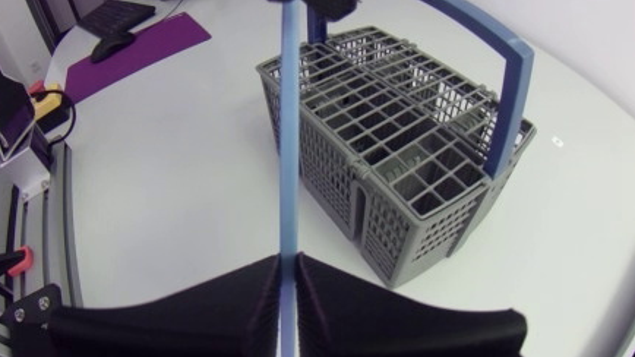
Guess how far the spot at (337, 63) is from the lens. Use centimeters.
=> 29.3
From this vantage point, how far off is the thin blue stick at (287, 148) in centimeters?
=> 10.3
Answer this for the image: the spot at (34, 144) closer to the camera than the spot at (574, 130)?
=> Yes.
